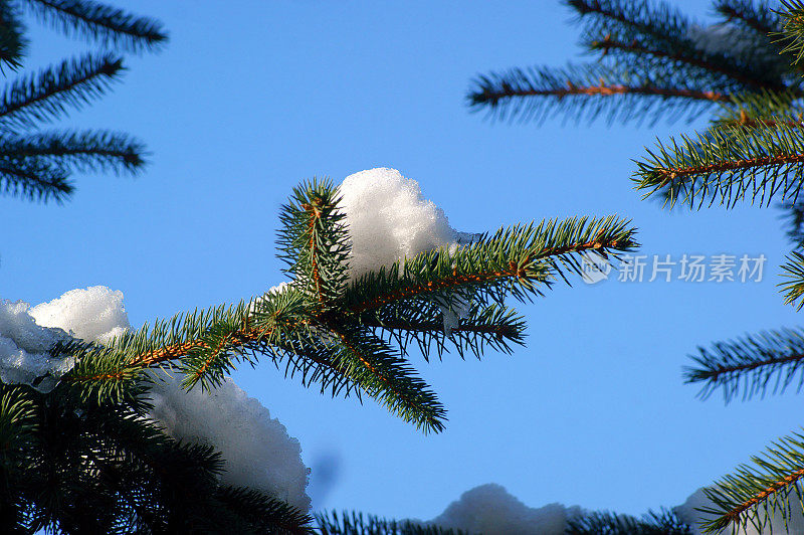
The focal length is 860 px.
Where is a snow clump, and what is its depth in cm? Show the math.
Position in the image: (233, 436)
Edge pixels: (155, 380), (310, 501)
Size in the image = sqrt((310 - 155)^2 + (501 - 380)^2) = 197 px
Physical size: about 13.0 cm
Depth = focal length * physical size / size in the image = 860 * 13.0 / 197 = 56.8 cm
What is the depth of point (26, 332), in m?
0.51
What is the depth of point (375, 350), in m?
0.50
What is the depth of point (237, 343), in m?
0.48
